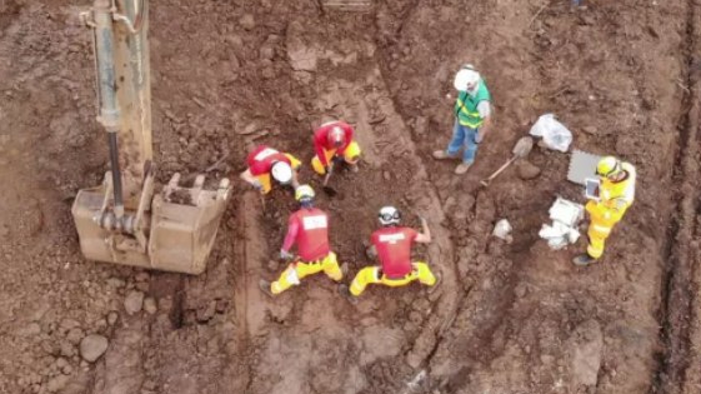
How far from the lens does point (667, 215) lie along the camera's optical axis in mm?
9415

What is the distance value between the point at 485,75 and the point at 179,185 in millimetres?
4029

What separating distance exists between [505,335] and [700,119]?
12.7 feet

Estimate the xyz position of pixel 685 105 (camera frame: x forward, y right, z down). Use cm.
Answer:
(1030, 404, -110)

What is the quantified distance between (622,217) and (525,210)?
1.03 meters

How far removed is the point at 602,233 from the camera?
8657mm

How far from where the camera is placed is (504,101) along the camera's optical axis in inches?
406

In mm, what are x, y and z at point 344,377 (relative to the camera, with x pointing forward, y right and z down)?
(8315, -58, 1707)

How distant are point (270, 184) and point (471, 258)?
2303mm

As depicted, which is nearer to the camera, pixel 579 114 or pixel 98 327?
pixel 98 327

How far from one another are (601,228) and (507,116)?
83.6 inches

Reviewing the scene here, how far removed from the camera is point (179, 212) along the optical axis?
312 inches

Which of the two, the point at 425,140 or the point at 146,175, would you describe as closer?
the point at 146,175

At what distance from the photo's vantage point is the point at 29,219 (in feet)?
28.2

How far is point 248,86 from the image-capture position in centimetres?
1051

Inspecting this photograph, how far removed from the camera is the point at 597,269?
8.91m

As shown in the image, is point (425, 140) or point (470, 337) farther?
point (425, 140)

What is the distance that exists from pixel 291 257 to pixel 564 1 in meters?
5.21

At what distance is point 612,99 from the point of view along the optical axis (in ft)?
33.2

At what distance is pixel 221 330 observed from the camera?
8.44 m

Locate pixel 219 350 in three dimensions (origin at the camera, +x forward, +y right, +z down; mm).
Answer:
(8345, -1250, 1461)
